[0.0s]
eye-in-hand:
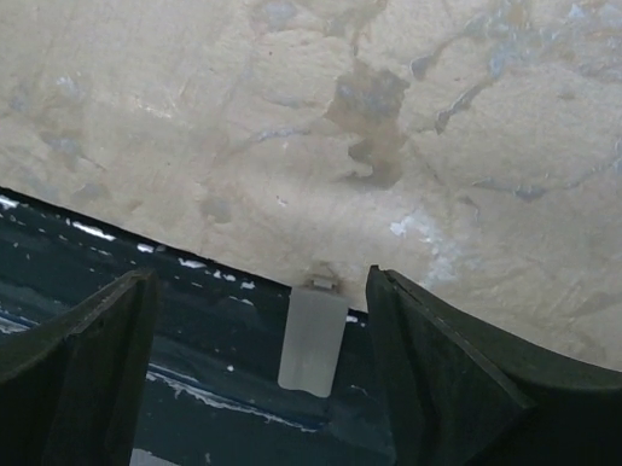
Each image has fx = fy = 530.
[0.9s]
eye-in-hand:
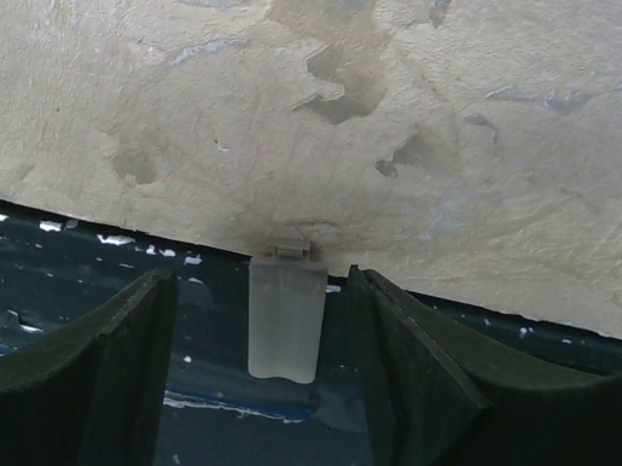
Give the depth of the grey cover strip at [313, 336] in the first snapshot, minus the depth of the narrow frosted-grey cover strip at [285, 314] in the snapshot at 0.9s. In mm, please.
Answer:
52 millimetres
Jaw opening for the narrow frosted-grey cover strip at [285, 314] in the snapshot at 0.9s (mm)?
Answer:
24 millimetres
